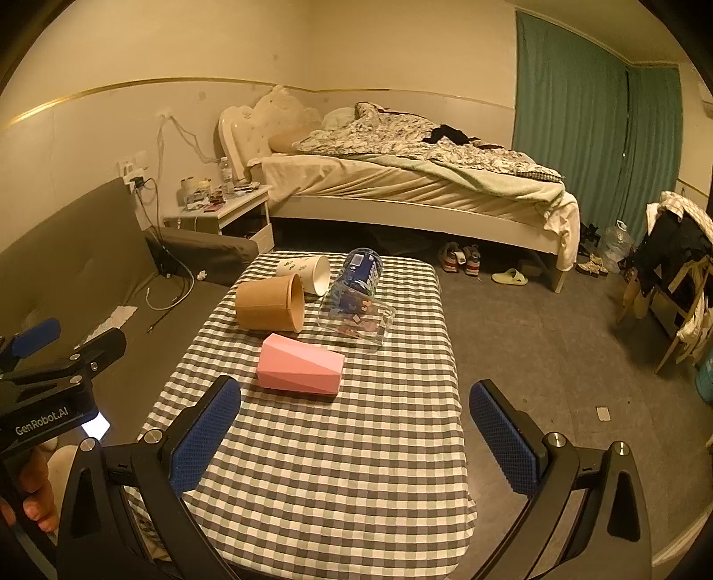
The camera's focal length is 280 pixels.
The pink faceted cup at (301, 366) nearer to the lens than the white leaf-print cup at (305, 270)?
Yes.
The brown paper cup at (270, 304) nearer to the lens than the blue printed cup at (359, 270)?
Yes.
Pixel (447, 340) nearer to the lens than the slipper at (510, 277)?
Yes.
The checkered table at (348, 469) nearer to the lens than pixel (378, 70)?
Yes.
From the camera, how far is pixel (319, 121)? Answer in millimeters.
It's 2308 millimeters away.
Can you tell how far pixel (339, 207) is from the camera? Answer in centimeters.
Looks like 143.5 centimeters.
